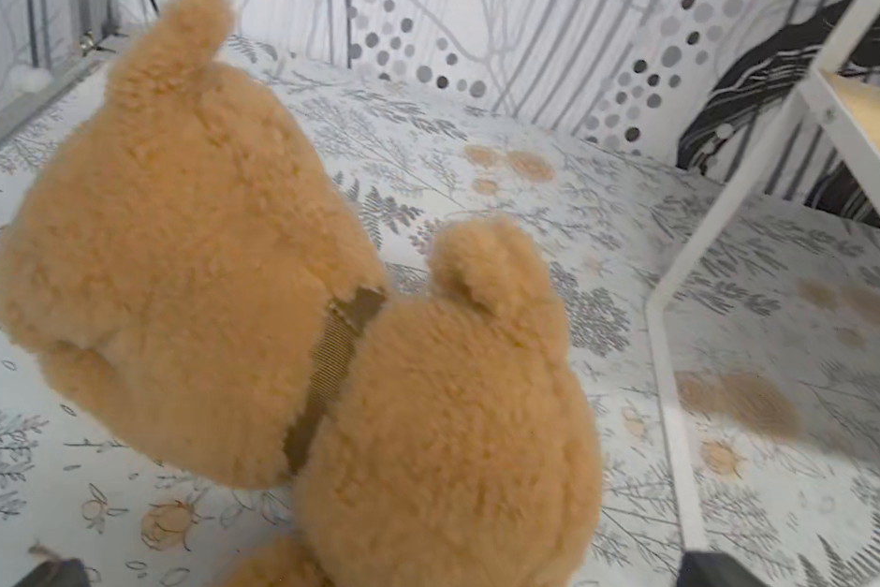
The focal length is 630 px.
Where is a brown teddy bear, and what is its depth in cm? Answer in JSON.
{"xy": [190, 277], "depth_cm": 20.5}
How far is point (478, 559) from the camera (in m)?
0.192
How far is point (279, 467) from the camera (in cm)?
22.8
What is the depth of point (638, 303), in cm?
41.3
